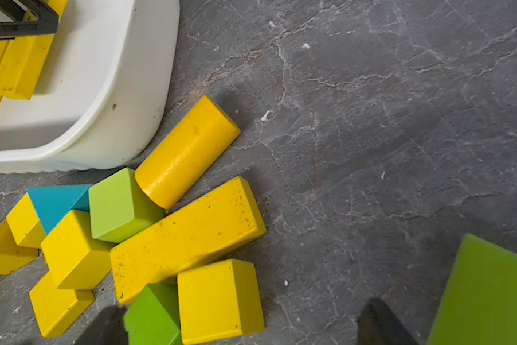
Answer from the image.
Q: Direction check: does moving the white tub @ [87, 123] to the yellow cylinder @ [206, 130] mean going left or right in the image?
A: right
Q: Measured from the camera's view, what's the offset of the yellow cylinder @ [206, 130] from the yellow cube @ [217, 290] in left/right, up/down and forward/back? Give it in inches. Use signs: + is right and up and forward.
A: [-0.3, +2.6, +1.5]
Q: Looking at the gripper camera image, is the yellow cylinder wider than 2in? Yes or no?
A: No.
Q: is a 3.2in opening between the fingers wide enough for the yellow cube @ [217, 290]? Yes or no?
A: Yes.
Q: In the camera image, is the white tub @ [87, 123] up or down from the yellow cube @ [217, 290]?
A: up
